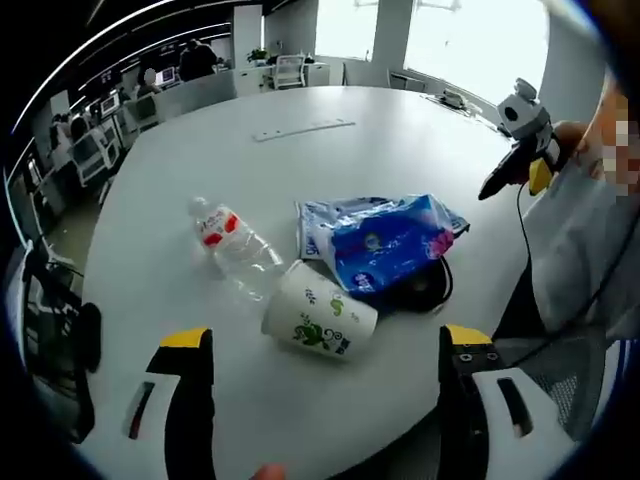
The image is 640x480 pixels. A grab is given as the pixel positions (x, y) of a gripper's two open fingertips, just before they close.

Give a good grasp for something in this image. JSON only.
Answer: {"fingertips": [[194, 254], [247, 221]]}

